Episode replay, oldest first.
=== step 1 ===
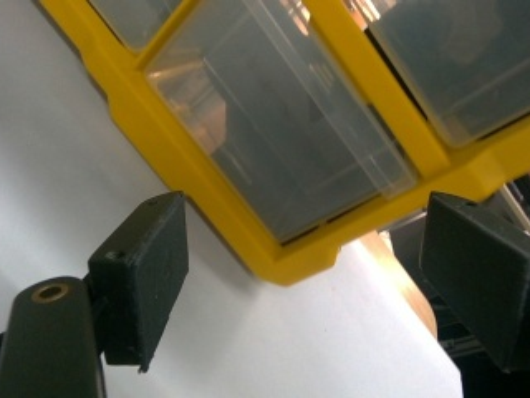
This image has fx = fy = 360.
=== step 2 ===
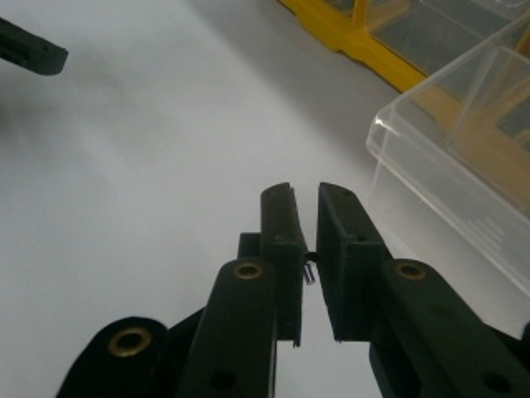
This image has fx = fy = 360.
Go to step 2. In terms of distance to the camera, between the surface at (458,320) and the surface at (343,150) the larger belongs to the surface at (343,150).
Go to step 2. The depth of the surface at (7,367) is 19.7 centimeters.
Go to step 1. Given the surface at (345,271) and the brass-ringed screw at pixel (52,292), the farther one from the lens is the surface at (345,271).
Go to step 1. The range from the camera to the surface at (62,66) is 17.7 centimeters.
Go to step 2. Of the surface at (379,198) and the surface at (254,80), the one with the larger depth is the surface at (254,80).
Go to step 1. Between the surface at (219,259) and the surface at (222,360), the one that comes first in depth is the surface at (222,360).
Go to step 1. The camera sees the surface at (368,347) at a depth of 26.5 centimeters.
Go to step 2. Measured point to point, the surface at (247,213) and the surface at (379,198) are 8.7 centimeters apart.
